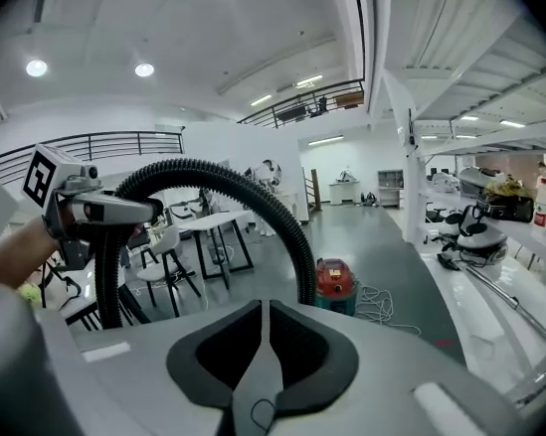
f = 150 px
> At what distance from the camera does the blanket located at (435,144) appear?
No blanket in view, so I can't say.
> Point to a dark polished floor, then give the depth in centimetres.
(385,256), 155 centimetres
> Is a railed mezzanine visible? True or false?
true
